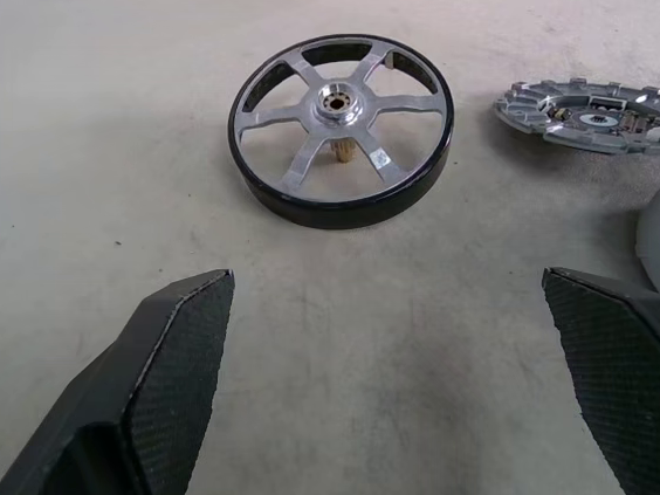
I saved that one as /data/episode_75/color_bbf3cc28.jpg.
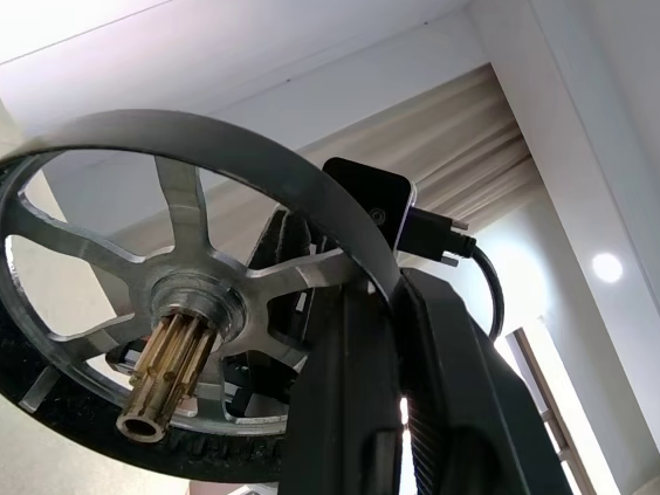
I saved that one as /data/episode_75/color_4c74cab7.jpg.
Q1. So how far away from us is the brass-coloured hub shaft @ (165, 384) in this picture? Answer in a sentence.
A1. That's 3.6 in.

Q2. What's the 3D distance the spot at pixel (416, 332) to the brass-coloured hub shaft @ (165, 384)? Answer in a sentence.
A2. I'd say 2.1 in.

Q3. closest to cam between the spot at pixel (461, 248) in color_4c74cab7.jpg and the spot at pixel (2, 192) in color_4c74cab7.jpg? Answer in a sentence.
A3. The closer one is the spot at pixel (2, 192) in color_4c74cab7.jpg.

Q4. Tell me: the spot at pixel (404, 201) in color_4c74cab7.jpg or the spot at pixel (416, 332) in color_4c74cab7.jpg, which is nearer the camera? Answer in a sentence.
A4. It looks like the spot at pixel (416, 332) in color_4c74cab7.jpg is nearer.

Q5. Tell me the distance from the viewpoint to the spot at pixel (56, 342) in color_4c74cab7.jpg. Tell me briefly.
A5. Close to 5.0 in.

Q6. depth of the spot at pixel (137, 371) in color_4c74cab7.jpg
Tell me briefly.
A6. 3.7 in from the camera.

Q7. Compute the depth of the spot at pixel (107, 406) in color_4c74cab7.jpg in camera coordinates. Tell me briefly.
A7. Close to 5.4 in.

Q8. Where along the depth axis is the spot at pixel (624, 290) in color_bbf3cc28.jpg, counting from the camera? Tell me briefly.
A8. Looks like 3.0 in.

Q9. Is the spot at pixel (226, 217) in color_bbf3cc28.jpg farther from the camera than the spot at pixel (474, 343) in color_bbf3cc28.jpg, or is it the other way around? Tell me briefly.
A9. the spot at pixel (226, 217) in color_bbf3cc28.jpg

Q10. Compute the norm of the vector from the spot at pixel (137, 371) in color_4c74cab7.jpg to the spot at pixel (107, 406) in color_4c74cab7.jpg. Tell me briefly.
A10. approx 2.2 in

